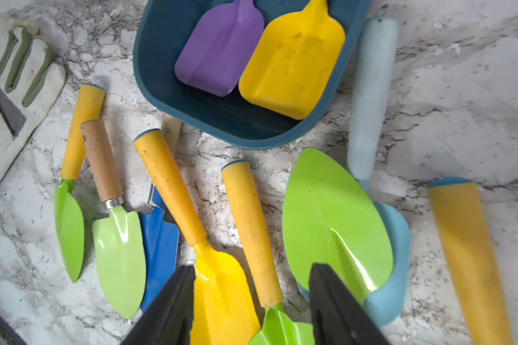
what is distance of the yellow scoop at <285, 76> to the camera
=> 21.3 centimeters
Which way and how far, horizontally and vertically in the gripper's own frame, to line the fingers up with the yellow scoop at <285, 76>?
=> 3.2 centimeters to the right / 3.4 centimeters up
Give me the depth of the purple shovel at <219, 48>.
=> 24.4 centimeters
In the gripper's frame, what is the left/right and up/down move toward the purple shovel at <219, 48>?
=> 2.7 centimeters to the left / 4.9 centimeters up
